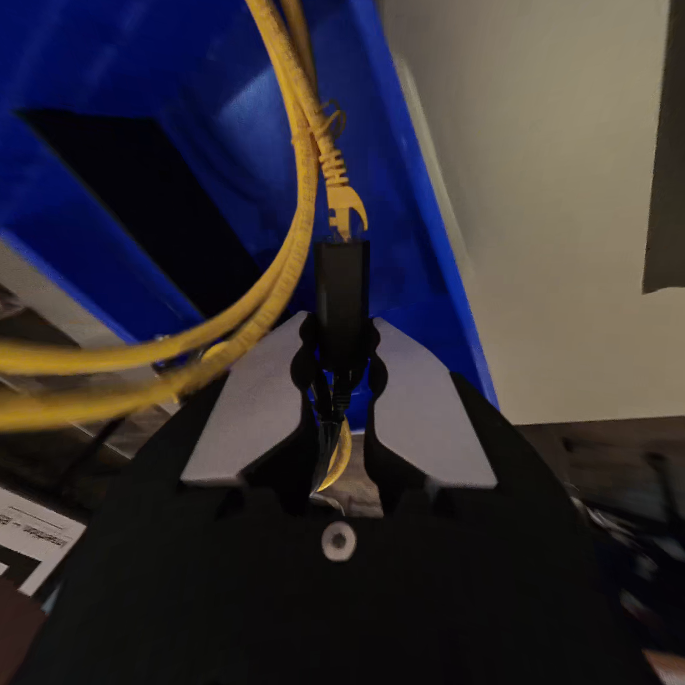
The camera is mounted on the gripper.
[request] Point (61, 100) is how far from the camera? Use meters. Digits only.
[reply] 0.128
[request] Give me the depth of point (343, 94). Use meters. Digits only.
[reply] 0.149
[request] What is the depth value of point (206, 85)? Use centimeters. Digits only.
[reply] 16.1
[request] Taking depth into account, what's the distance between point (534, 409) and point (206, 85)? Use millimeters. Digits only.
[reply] 347
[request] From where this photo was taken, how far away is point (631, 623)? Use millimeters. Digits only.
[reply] 1068
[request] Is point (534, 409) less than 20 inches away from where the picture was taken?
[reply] yes
